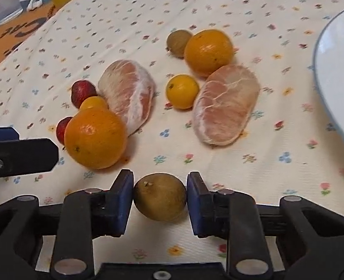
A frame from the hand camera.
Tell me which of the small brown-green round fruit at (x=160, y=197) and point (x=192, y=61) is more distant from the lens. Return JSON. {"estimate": "point (x=192, y=61)"}
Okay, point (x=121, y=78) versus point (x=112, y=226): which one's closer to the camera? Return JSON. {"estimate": "point (x=112, y=226)"}
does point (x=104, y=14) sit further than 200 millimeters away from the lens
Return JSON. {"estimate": true}
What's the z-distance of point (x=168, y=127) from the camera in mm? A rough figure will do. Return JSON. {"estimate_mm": 227}
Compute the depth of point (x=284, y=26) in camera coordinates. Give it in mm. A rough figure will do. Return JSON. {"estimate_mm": 272}
